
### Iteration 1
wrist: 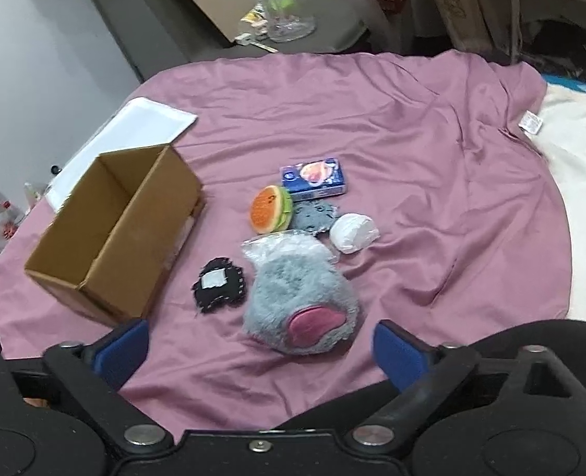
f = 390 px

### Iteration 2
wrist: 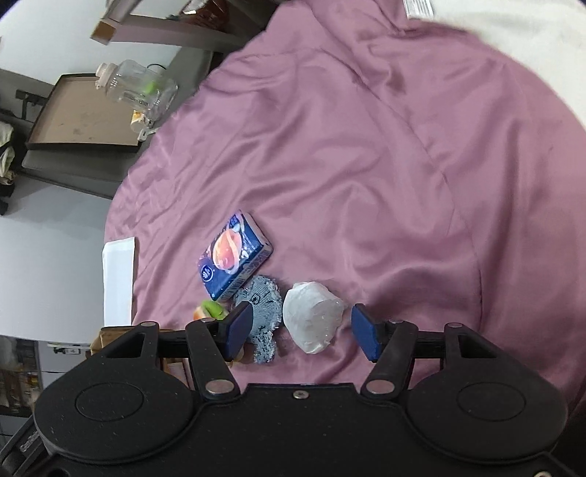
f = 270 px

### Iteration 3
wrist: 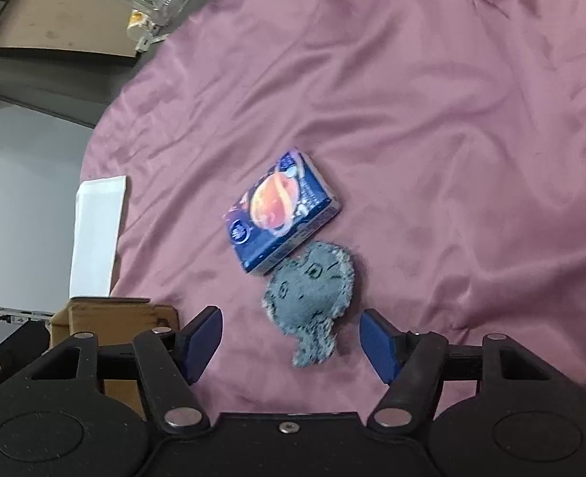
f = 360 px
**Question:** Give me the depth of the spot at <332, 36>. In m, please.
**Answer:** 0.220

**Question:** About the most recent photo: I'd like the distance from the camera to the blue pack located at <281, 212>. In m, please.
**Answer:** 0.209

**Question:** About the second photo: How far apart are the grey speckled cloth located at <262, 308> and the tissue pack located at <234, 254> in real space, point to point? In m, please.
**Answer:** 0.052

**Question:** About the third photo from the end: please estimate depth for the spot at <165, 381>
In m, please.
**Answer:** 0.337

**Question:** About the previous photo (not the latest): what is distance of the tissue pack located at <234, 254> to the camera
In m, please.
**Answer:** 0.224

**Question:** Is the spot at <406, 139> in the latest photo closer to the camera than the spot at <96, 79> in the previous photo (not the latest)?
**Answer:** Yes

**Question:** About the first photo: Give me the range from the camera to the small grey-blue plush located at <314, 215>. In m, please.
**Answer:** 0.419

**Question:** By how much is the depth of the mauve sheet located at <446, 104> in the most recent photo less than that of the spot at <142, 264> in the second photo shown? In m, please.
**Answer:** 0.240

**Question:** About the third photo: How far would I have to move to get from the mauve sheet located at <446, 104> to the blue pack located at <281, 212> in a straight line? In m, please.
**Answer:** 0.113

